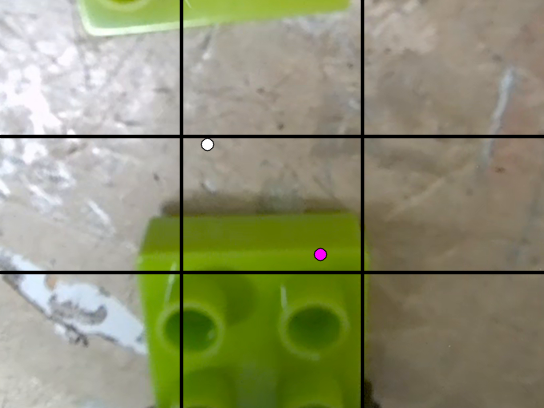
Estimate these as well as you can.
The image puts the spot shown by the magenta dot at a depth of 7 centimeters.
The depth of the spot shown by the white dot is 8 centimeters.
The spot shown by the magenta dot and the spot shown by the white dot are 2 centimeters apart.
